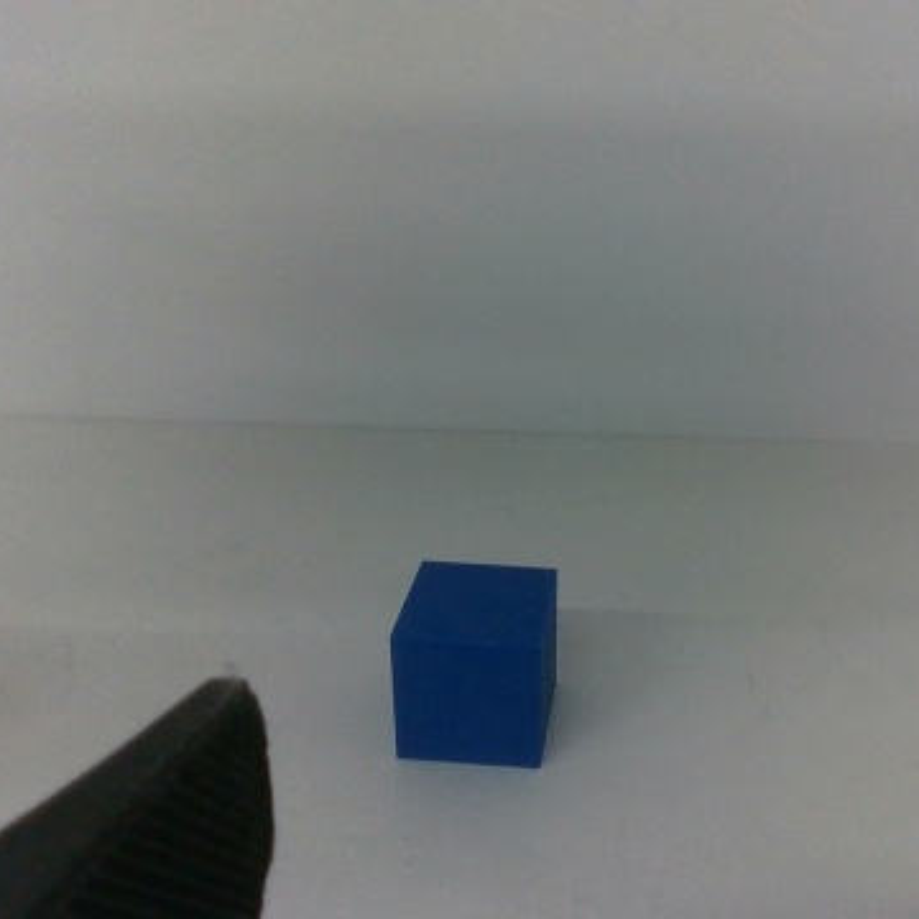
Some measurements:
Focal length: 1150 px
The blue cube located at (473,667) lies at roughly 14.8in from the camera.
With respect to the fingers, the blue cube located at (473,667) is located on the left.
